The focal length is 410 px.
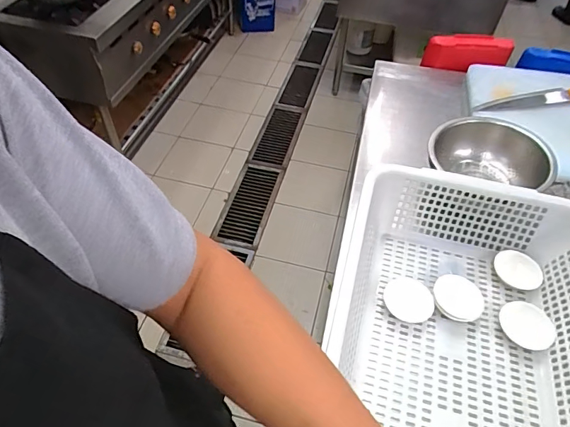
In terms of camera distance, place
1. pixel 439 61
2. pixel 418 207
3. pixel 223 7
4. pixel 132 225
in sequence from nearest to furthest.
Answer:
1. pixel 132 225
2. pixel 418 207
3. pixel 439 61
4. pixel 223 7

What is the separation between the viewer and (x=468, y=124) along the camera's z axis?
0.76 metres

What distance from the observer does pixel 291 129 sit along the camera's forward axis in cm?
225.8

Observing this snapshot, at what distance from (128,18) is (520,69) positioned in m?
1.35

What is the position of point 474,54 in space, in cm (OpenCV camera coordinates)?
(49.2, -41.3, 106.9)

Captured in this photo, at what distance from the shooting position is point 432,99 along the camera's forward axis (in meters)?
1.01

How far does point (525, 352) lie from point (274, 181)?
1.55 m

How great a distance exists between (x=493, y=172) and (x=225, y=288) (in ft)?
2.15

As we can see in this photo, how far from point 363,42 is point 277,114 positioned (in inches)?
24.99

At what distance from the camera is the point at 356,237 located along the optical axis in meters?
0.75

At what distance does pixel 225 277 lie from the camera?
323 millimetres

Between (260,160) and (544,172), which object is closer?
(544,172)

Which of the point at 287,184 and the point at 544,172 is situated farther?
the point at 287,184

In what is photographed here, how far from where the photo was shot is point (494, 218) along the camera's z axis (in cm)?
66.9

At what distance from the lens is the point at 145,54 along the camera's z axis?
5.395 feet

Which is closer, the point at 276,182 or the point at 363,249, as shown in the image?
the point at 363,249

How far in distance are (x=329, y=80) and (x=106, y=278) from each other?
2523 millimetres

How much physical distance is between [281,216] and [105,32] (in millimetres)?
999

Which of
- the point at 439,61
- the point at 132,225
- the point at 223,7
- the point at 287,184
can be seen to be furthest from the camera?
the point at 223,7

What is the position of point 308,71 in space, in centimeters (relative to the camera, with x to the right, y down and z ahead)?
(15.7, -94.5, 273.7)

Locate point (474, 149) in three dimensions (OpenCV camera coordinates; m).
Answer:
(0.356, -0.120, 0.778)

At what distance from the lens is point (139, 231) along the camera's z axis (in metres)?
0.27

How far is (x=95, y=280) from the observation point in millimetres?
255
